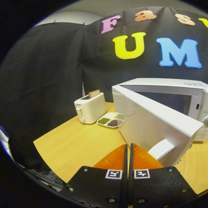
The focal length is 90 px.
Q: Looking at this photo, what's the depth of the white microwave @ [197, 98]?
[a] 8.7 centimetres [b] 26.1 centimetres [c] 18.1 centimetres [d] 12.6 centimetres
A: [c]
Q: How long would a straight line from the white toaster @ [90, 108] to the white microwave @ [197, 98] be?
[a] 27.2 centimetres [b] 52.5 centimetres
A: [b]
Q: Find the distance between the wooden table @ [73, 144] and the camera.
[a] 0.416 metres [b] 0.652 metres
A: [a]
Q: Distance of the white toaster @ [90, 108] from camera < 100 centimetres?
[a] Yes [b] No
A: [a]
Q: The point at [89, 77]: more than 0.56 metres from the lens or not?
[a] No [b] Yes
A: [b]
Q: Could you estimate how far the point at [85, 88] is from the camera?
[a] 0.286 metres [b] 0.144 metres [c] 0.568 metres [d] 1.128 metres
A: [d]
